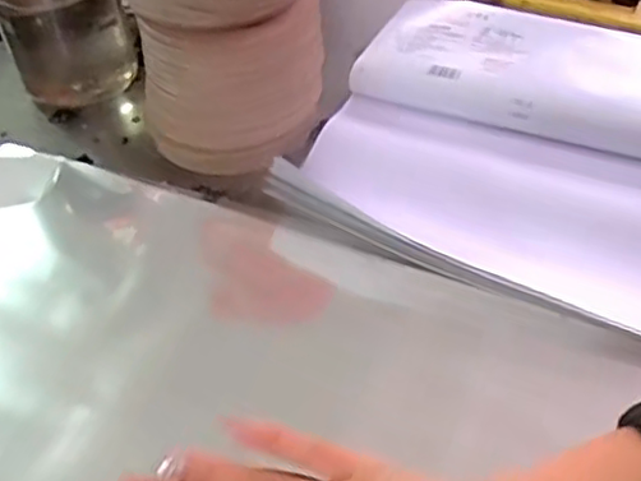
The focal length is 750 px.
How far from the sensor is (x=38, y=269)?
596 millimetres

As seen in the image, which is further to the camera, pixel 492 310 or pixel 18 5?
pixel 18 5

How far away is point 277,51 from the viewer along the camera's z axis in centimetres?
60.4

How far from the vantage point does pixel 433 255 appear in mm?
545

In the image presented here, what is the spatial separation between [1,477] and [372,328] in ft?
0.78

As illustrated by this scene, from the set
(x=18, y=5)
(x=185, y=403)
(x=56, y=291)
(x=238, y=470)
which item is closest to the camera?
(x=238, y=470)

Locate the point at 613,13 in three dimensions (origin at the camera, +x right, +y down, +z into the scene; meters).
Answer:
(0.308, -0.239, 0.735)

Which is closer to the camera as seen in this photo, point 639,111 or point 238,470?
point 238,470

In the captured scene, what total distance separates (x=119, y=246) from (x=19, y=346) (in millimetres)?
95

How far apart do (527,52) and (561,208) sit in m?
0.19

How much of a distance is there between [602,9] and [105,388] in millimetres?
582

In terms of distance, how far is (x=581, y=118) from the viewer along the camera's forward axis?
638mm

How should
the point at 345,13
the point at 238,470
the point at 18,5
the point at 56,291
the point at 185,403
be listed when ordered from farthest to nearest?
1. the point at 345,13
2. the point at 18,5
3. the point at 56,291
4. the point at 185,403
5. the point at 238,470

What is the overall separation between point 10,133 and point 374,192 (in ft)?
1.10

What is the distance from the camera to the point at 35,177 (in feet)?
2.21

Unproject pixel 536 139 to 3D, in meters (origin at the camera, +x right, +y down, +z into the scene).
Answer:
(0.194, -0.089, 0.649)

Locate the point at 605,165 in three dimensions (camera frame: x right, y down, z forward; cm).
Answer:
(24.7, -6.4, 62.0)

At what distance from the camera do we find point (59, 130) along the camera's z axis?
0.71 meters

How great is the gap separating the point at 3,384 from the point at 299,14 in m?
0.33

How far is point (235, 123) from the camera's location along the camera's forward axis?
0.64 m

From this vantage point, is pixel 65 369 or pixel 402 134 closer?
pixel 65 369

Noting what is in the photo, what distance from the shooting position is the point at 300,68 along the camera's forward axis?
0.63 meters

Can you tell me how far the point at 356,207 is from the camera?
0.57 meters
